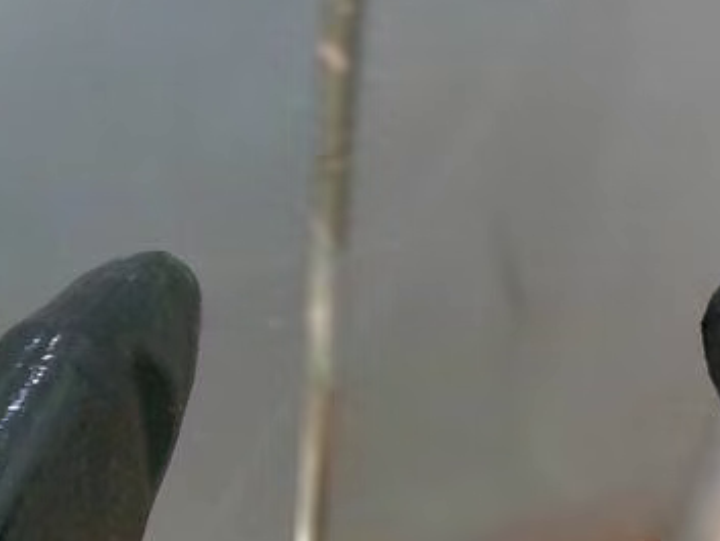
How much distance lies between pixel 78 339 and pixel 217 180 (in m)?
0.363

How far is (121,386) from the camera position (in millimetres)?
79

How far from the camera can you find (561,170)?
502 mm

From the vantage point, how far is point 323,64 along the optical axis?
1.353ft

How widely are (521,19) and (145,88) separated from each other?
0.196m

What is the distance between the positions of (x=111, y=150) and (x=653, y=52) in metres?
0.308

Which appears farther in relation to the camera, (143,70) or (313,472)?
(313,472)

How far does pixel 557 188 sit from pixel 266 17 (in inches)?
8.52

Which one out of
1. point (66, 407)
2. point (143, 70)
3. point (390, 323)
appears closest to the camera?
point (66, 407)

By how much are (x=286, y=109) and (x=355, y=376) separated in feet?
0.641

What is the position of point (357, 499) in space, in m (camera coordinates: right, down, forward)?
(-0.001, 0.168, 0.619)

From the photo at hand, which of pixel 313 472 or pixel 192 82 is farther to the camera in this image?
pixel 313 472

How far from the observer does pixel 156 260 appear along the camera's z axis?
100 mm

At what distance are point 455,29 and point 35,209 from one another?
8.99 inches

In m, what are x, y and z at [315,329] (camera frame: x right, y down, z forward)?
(-0.027, 0.035, 0.508)

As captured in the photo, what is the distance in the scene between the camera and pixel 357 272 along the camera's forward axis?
49.2 centimetres

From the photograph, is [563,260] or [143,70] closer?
[143,70]

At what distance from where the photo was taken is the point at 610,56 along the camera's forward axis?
0.465 metres

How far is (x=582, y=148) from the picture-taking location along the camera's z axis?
49.7 centimetres

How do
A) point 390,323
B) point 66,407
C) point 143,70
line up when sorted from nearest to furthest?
1. point 66,407
2. point 143,70
3. point 390,323

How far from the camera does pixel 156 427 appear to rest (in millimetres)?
90

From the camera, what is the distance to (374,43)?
41.4cm

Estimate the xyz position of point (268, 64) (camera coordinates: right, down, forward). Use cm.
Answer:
(-4.4, -10.1, 40.4)
